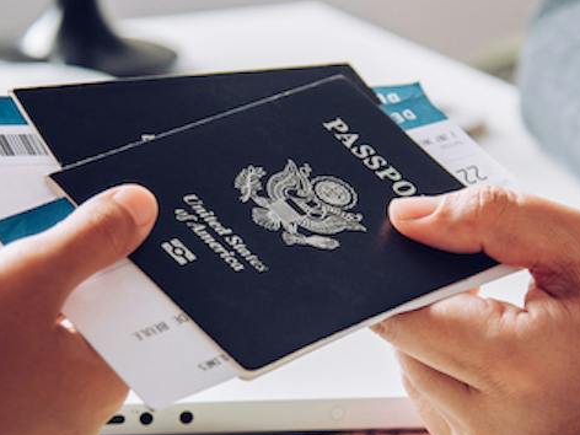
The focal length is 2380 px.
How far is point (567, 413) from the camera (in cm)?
81.1
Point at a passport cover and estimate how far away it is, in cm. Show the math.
Pixel: (284, 220)
Edge pixels: (65, 193), (497, 264)
Span in pixels = sqrt((497 - 65)^2 + (264 - 193)^2) = 438 px
Actual span ≈ 14.6 cm
Distance = focal length * actual span / span in pixels = 2380 * 14.6 / 438 = 79.3 cm
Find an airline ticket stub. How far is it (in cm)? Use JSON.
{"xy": [125, 290], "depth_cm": 77.2}
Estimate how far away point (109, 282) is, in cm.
77.4
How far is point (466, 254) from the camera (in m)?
0.798
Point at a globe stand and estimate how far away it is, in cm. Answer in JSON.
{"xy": [80, 30], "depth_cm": 136.8}
